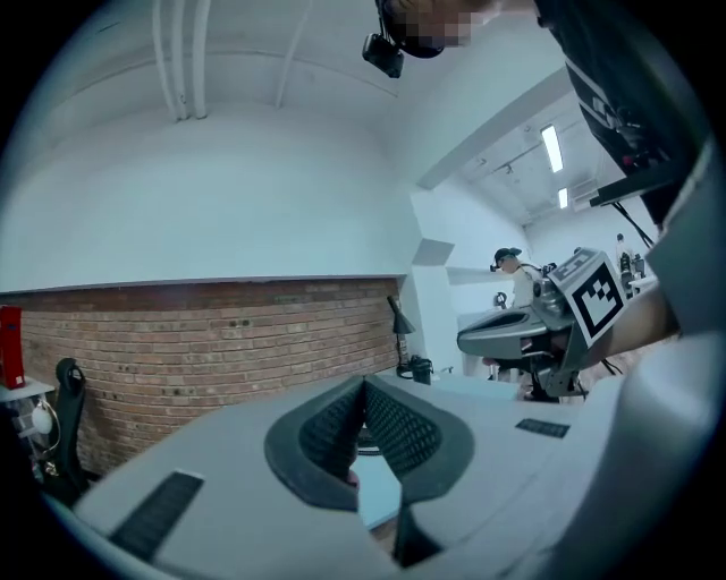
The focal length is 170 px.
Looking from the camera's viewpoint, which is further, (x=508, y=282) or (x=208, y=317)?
(x=508, y=282)

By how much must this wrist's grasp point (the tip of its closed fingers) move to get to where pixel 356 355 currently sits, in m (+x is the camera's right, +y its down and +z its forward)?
(-0.044, 0.374, 0.937)

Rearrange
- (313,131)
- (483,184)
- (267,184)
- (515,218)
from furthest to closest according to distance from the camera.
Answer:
1. (515,218)
2. (483,184)
3. (313,131)
4. (267,184)

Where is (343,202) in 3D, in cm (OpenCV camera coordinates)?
(-12.4, -55.3, 103.3)

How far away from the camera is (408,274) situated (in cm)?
118.4

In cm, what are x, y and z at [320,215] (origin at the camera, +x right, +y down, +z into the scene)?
(-24.5, -42.4, 94.8)

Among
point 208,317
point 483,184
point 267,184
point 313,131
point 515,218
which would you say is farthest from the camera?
point 515,218

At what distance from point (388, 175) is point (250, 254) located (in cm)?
123.6

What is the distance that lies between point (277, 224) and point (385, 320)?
2.974ft

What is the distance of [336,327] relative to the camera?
3.361 ft

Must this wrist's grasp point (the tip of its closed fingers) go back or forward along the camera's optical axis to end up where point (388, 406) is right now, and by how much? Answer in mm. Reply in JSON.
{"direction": "back", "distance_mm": 29}

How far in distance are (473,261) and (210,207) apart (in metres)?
2.353

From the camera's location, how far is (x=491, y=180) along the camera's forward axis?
231.4 centimetres

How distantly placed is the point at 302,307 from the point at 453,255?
4.846 ft

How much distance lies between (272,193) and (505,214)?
4.395 m

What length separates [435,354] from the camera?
109.5 cm

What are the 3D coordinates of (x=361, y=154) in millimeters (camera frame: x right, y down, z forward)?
(-9, -1115, 1223)

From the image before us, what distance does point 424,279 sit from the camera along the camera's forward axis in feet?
3.905

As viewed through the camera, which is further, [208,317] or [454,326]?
[454,326]

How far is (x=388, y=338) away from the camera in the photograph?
1176mm

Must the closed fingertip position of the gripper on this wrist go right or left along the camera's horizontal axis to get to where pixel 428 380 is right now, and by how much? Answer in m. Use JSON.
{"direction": "right", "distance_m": 0.262}

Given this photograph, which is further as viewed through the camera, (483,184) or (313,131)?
(483,184)

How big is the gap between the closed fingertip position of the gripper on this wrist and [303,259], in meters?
0.845

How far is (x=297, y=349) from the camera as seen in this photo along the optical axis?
0.899 meters

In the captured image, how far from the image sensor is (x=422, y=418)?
6.1cm

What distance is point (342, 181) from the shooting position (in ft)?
3.492

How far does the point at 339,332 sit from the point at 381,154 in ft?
5.139
